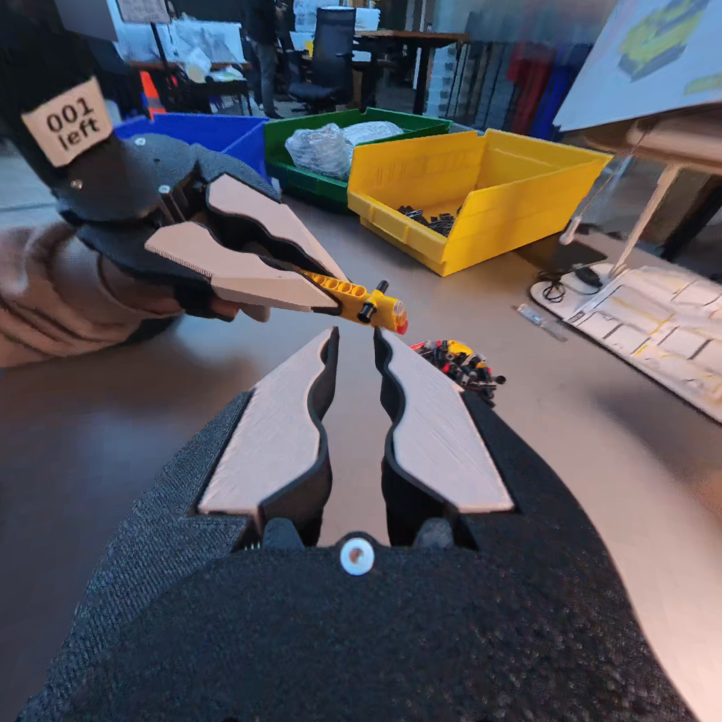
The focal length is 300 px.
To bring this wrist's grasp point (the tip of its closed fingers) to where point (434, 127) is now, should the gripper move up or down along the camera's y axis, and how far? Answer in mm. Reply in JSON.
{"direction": "up", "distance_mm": 396}

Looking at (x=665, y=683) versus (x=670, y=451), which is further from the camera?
(x=670, y=451)

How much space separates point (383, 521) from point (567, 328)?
272 mm

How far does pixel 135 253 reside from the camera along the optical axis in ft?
0.49

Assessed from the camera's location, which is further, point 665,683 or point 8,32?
point 8,32

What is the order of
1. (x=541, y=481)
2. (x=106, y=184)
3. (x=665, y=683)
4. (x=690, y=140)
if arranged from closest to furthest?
(x=665, y=683) < (x=541, y=481) < (x=106, y=184) < (x=690, y=140)

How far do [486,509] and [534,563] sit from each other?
1.1 centimetres

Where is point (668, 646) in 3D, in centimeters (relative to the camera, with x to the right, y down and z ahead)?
(14.9, 13.9, 14.7)

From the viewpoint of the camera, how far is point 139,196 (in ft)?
0.52

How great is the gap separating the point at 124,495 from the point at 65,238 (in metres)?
0.18

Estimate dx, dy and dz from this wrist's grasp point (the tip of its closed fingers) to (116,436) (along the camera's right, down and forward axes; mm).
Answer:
(-179, 69, 69)

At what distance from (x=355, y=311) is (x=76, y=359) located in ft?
0.92

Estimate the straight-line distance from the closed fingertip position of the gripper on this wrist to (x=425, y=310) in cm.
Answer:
19.9

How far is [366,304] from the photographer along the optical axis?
0.475 ft

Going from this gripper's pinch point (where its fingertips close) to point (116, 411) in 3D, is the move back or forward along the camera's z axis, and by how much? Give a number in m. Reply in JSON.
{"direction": "forward", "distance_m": 0.084}

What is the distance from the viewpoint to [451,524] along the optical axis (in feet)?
0.21

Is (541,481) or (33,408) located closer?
(541,481)

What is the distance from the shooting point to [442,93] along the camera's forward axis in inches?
194.58

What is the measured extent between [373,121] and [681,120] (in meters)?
0.54

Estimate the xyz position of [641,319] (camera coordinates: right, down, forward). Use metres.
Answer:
(0.282, -0.041, 0.305)

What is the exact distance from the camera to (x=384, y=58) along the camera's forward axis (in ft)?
11.26

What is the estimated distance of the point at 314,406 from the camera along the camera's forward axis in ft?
0.30

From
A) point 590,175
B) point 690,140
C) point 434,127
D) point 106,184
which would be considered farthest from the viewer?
point 434,127

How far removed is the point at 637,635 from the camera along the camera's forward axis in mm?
46

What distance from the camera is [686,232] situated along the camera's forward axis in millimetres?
1456

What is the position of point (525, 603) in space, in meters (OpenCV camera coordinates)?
(0.025, 0.037, 0.046)

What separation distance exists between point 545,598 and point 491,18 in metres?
6.01
